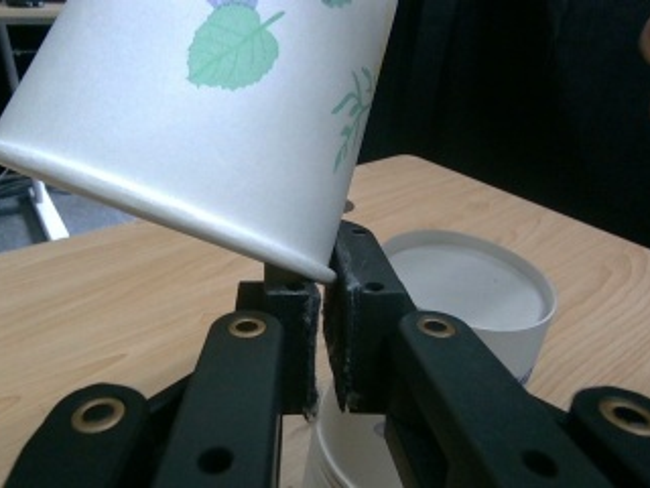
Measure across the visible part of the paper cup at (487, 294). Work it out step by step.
True span ≈ 4.9 cm
Edge pixels: (405, 234), (542, 335)
Span in the image = √((542 - 405)² + (335 - 234)²) = 170 px
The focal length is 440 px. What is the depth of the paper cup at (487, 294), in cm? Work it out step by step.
Distance = focal length · true span / span in the image = 440 · 4.9 / 170 = 12.7 cm
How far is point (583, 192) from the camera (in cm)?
118.9
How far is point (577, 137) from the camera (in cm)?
116.2
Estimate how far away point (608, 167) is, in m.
1.130
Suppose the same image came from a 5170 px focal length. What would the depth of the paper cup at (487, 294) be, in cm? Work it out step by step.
Distance = focal length · true span / span in the image = 5170 · 4.9 / 170 = 149.0 cm
